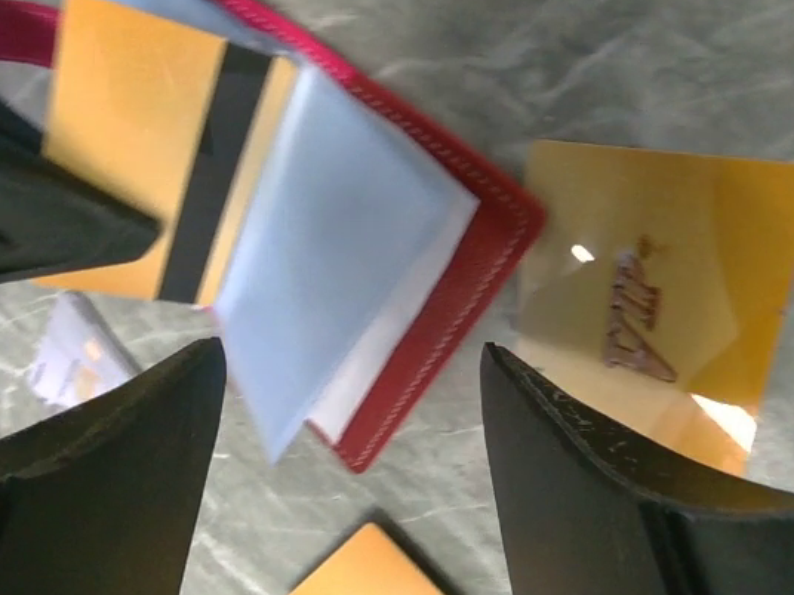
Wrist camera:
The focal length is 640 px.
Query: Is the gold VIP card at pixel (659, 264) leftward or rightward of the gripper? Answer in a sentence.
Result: Measured against the claw, the gold VIP card at pixel (659, 264) lies right.
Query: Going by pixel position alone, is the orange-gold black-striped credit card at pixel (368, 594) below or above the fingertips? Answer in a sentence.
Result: The orange-gold black-striped credit card at pixel (368, 594) appears below the fingertips in the picture.
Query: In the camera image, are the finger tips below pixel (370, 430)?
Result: No.
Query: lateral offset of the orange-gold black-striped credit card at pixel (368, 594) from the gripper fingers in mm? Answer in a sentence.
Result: To be in line with the orange-gold black-striped credit card at pixel (368, 594), the fingertips should slide 3 mm right.
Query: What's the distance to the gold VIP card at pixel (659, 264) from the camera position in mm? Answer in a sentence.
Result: The camera's distance to the gold VIP card at pixel (659, 264) comes out to 133 mm.
